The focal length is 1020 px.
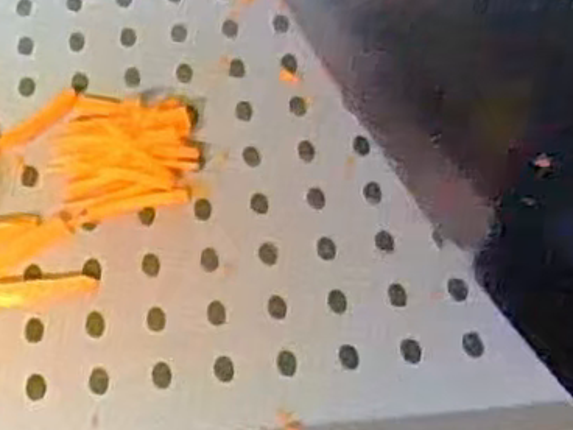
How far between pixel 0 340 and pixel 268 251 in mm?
99

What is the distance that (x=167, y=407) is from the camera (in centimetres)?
33.7

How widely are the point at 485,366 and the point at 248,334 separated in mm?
78

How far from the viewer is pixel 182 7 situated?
42.0 cm

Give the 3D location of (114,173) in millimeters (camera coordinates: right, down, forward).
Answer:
(-64, -15, 371)

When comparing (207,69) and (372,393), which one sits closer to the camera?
(372,393)

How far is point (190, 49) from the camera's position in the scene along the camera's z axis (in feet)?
1.34

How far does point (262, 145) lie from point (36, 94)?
9.1cm

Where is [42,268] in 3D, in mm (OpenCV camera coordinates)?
(-87, 19, 357)

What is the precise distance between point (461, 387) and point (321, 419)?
0.156ft

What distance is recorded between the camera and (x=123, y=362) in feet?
1.13

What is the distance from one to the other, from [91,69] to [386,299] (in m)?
0.15

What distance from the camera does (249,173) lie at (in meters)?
0.38

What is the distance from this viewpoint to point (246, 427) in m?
0.34

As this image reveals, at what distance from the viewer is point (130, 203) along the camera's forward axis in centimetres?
36.9

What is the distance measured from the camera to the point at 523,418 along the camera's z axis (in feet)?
1.12

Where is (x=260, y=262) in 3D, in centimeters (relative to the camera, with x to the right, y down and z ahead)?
(-1.0, 1.7, 36.7)

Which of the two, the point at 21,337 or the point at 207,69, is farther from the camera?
the point at 207,69

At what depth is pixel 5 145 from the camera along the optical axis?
1.234 ft

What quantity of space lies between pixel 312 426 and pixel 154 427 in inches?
2.00
